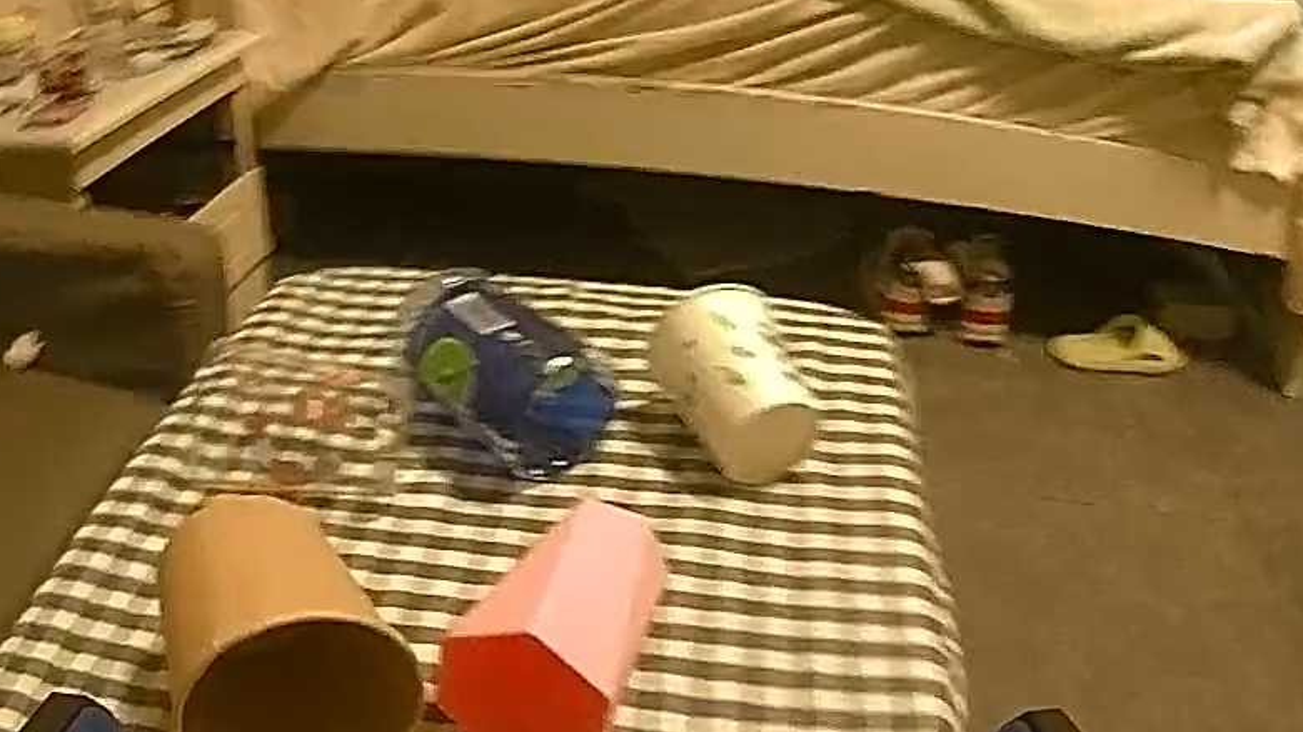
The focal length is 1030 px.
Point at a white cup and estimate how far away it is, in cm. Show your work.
Location: (738, 386)
Edges: (691, 293), (774, 482)
Size in the image = √((774 - 691)² + (482 - 293)²) = 206 px
Real size ≈ 10.2 cm
Distance = focal length · real size / size in the image = 1030 · 10.2 / 206 = 51.0 cm
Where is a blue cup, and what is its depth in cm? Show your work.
Location: (504, 377)
Edges: (402, 329), (590, 455)
Size in the image = √((590 - 402)² + (455 - 329)²) = 226 px
Real size ≈ 11.4 cm
Distance = focal length · real size / size in the image = 1030 · 11.4 / 226 = 52.0 cm
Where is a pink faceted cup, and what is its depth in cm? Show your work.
Location: (563, 644)
Edges: (476, 602), (633, 664)
Size in the image = √((633 - 476)² + (664 - 602)²) = 169 px
Real size ≈ 5.8 cm
Distance = focal length · real size / size in the image = 1030 · 5.8 / 169 = 35.3 cm
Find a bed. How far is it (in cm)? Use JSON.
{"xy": [763, 10], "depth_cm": 138.5}
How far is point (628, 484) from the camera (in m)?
0.497
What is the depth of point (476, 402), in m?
0.486
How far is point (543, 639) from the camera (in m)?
0.328
